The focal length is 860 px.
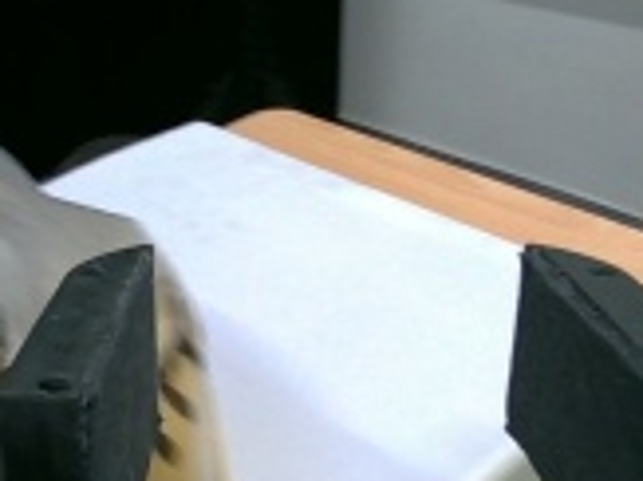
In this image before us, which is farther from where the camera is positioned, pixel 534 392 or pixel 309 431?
pixel 309 431

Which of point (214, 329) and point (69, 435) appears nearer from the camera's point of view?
point (69, 435)

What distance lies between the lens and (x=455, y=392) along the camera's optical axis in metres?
0.398

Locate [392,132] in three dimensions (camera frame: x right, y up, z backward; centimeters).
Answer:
(14.4, 22.4, -180.4)

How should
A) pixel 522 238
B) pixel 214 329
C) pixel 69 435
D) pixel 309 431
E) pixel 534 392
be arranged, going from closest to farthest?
pixel 69 435 → pixel 534 392 → pixel 309 431 → pixel 214 329 → pixel 522 238

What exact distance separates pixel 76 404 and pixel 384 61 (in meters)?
1.719

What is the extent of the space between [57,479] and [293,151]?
22.83 inches

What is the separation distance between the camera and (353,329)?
0.440m

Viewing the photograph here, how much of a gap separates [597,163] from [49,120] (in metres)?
0.964

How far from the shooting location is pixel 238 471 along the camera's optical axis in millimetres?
358

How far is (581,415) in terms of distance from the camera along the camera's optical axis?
87 millimetres

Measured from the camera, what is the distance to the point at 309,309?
0.456 m

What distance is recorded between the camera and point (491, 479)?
25.1 cm

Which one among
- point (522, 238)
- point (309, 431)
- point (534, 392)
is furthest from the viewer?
point (522, 238)

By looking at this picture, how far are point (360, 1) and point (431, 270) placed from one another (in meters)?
1.320

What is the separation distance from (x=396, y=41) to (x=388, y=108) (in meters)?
0.147

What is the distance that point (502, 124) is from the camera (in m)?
1.631

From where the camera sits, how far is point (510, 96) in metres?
1.597

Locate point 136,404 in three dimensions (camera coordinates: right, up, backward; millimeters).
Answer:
(-19, -17, -86)

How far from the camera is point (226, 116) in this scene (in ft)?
5.411

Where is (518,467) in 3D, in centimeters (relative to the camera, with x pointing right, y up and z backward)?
(5.9, -6.8, -26.0)

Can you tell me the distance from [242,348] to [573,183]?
127.8cm

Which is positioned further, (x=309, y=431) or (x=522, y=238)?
(x=522, y=238)
